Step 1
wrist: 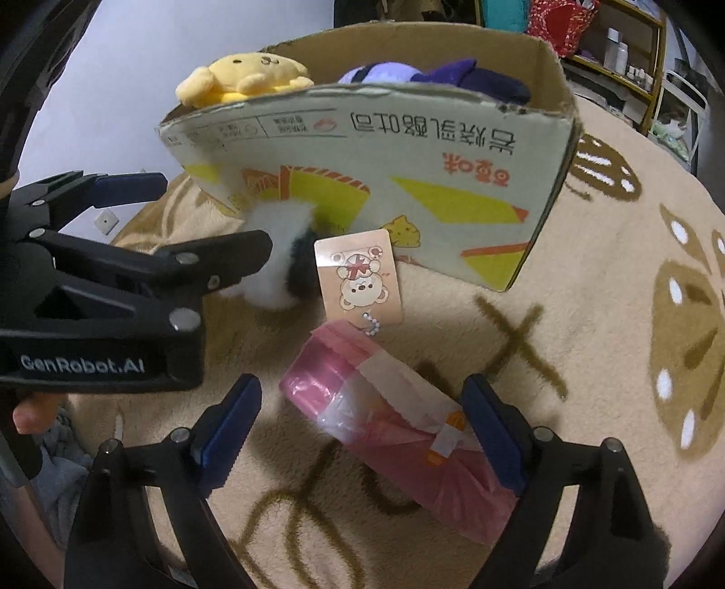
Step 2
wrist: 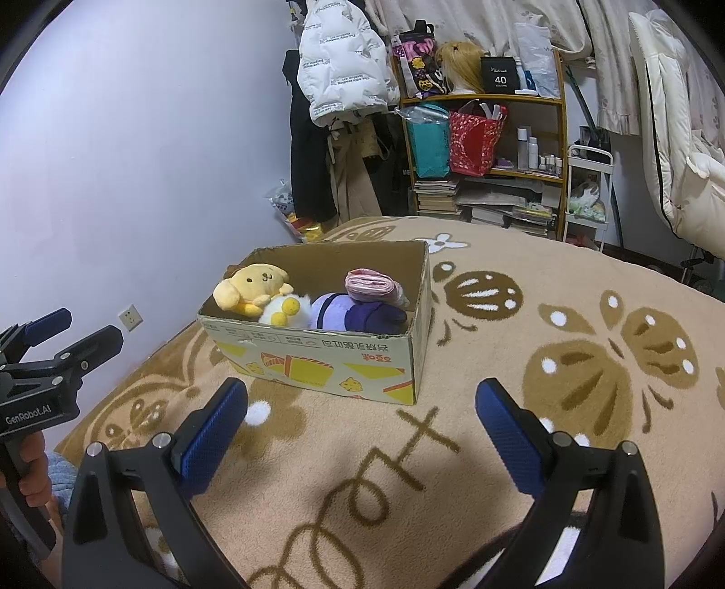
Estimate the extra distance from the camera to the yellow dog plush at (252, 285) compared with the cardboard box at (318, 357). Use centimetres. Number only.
3.8
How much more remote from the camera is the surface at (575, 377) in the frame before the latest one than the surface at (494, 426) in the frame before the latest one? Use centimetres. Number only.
3.1
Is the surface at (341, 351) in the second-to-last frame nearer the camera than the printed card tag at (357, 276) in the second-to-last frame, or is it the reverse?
surface at (341, 351) in the second-to-last frame
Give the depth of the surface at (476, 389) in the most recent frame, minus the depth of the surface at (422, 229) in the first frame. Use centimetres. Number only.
13.6
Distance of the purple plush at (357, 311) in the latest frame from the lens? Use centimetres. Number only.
24.9
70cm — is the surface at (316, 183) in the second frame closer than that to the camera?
No
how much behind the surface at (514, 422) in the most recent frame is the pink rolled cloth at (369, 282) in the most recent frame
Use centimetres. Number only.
17.4
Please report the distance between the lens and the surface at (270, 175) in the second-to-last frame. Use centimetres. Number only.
14.3
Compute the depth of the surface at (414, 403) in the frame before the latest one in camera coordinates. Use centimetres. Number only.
10.7
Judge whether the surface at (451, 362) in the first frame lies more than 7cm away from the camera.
Yes
